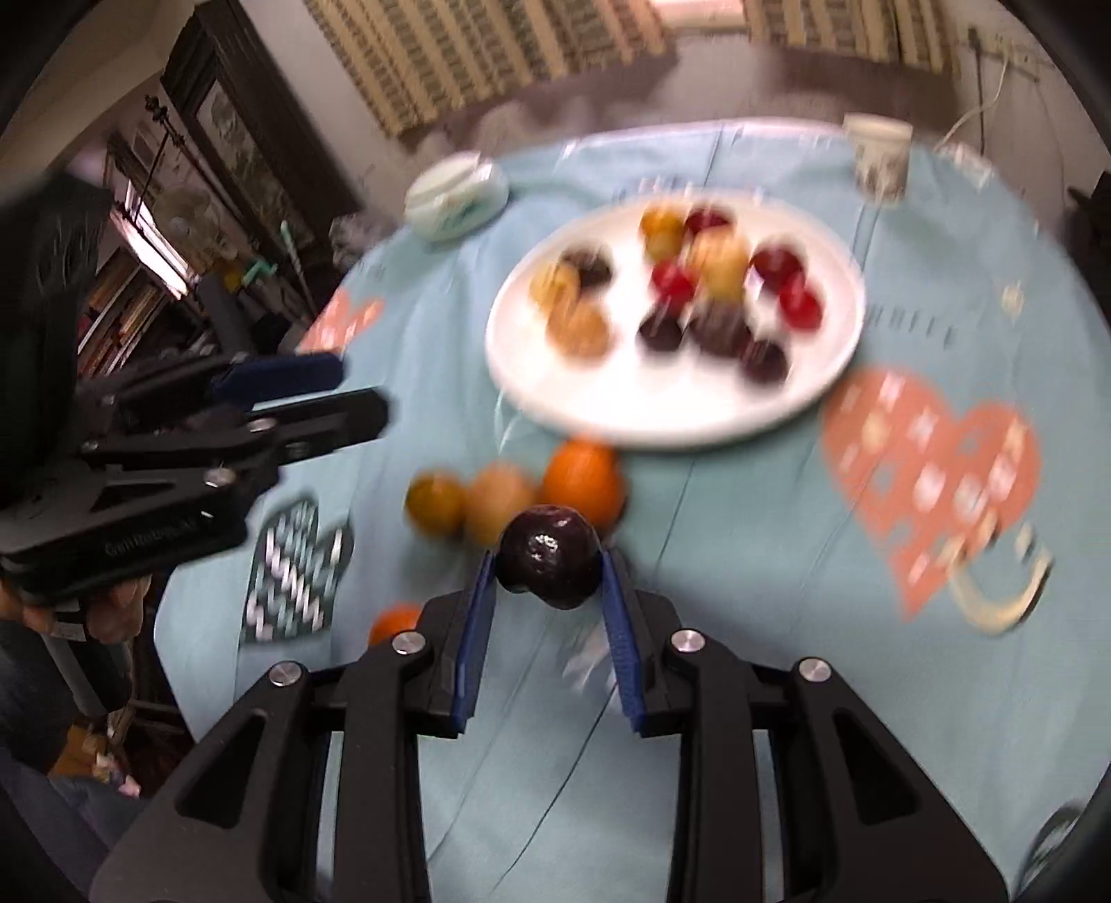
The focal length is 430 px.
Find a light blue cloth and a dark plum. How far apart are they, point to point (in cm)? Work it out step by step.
Light blue cloth: pixel (549, 804), depth ≈ 14.7 cm
Dark plum: pixel (549, 553), depth ≈ 11.3 cm
Gap across the image ≈ 13.4 cm
Depth gap = 14.7 − 11.3 = 3.4 cm
Straight-line distance = √(gap across the image² + depth gap²) = √(13.4² + 3.4²) = 13.8 cm
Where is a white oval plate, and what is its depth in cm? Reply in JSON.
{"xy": [634, 399], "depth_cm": 24.4}
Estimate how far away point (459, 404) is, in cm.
30.4
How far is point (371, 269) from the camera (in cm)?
50.8
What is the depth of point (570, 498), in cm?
19.6
